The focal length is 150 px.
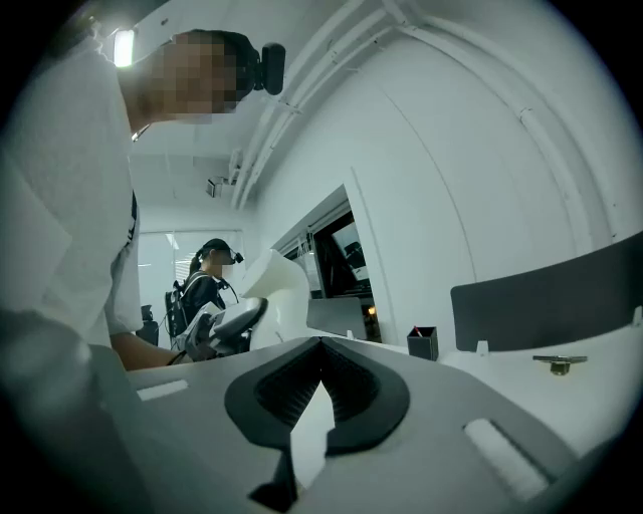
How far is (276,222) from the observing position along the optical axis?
6.592 feet

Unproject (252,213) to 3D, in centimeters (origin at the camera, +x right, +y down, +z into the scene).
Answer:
(-137.4, -91.7, 278.9)

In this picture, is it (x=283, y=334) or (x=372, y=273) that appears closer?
(x=283, y=334)

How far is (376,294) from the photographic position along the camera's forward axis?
2.864 feet

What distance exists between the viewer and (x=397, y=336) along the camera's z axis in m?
0.78

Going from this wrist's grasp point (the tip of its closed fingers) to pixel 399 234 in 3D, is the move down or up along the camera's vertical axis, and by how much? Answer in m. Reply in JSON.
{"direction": "up", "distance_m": 0.189}

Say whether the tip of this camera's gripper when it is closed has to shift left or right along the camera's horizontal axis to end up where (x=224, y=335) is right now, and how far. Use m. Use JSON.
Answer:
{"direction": "left", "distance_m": 0.111}

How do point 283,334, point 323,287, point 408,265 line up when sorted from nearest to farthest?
point 283,334, point 408,265, point 323,287

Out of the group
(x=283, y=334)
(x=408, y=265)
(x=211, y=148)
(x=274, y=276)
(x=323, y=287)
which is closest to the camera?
(x=283, y=334)

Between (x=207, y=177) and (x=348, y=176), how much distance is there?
112.28 inches

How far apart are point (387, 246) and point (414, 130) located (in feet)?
2.26

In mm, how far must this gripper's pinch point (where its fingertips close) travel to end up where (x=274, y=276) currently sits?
88

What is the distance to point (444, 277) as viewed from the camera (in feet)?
1.95

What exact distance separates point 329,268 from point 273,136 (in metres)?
1.67

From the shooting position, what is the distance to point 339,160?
1.06 m

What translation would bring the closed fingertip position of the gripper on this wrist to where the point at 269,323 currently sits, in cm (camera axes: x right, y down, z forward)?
(-4.9, 1.6, 4.5)

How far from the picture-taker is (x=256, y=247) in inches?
106.79

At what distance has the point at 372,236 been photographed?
2.897 feet

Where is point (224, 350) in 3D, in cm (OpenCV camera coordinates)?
(-13.1, 12.3, 16.5)

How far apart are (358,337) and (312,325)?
19.49 inches

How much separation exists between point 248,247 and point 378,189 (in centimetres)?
246.9

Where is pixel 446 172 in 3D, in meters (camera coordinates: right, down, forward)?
(0.585, -0.411, 0.534)

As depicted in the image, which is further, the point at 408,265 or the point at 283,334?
the point at 408,265

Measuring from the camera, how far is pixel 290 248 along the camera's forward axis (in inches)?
81.81

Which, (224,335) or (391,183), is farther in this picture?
(391,183)

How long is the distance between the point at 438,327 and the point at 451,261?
0.33m

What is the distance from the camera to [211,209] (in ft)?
7.62
